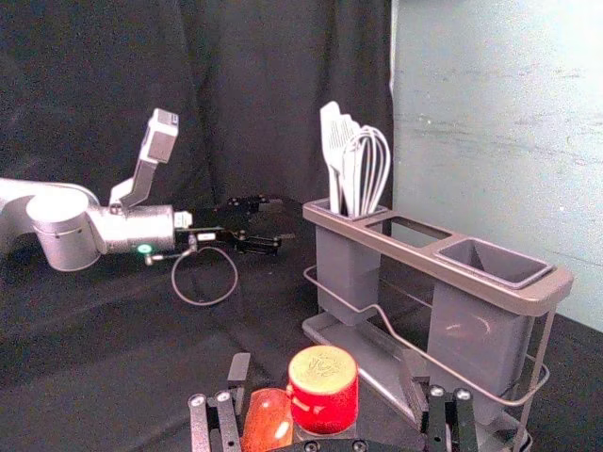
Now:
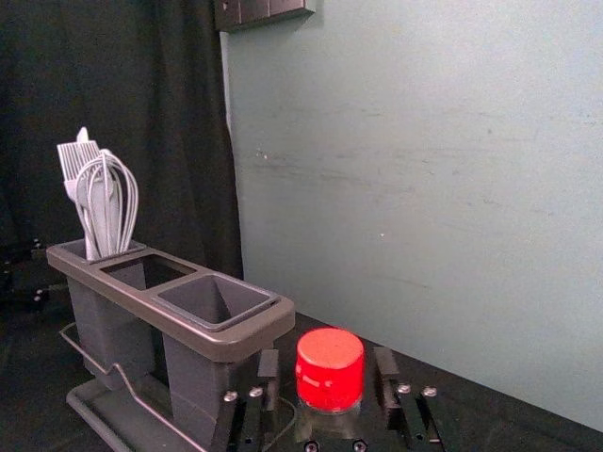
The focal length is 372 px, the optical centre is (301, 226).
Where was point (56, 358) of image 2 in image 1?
[275, 293]
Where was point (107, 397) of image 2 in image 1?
[333, 330]
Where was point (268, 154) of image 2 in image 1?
[432, 119]
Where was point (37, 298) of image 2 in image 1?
[275, 244]
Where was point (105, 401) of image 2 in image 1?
[332, 332]
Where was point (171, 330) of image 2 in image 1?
[461, 284]
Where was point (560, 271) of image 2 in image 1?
out of view
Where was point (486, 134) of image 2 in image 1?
out of view
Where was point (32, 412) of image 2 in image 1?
[275, 332]
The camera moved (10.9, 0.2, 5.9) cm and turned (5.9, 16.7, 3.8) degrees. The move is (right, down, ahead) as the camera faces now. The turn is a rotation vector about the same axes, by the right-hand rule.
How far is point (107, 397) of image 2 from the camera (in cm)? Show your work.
In image 1: (333, 330)
Lens distortion: small
Corrected for the turn = (333, 330) rotated by (-5.9, -16.7, -3.8) degrees = (231, 376)
Shift in x = 231 - 107 = 124 px
Pixels from centre = 231 - 301 = -70 px
Depth = (focal length * move right - pixels from centre * move ahead) / shift = (372 * 10.9 - (-70) * 5.9) / 124 = (4054.8 - (-413)) / 124 = 4467.8 / 124 = 36.0 cm
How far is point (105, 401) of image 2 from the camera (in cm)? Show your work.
In image 1: (332, 332)
Lens distortion: small
Corrected for the turn = (332, 332) rotated by (-5.9, -16.7, -3.8) degrees = (230, 378)
Shift in x = 230 - 105 = 125 px
Pixels from centre = 230 - 301 = -71 px
Depth = (focal length * move right - pixels from centre * move ahead) / shift = (372 * 10.9 - (-71) * 5.9) / 125 = (4054.8 - (-418.9)) / 125 = 4473.7 / 125 = 35.8 cm
